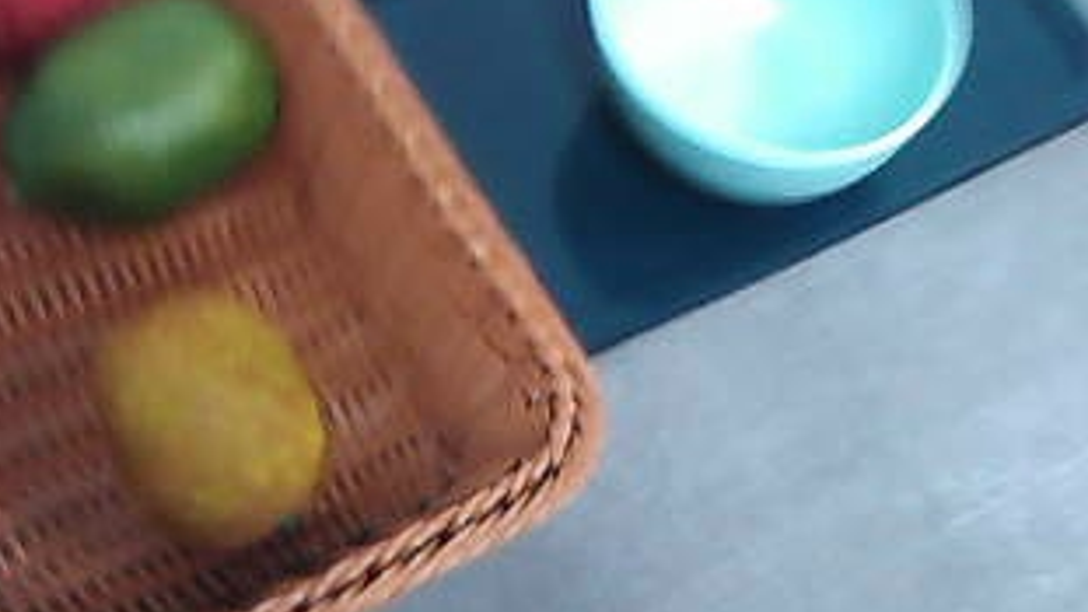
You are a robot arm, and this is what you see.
[INFO] the golden oval fruit z distance from camera (centimetres): 41.4
[INFO] the dark plate z distance from camera (centimetres): 55.1
[INFO] the mint-teal bowl z distance from camera (centimetres): 56.3
[INFO] the wicker basket z distance from camera (centimetres): 46.3
[INFO] the golden oval fruit aperture needed (centimetres): 5.1
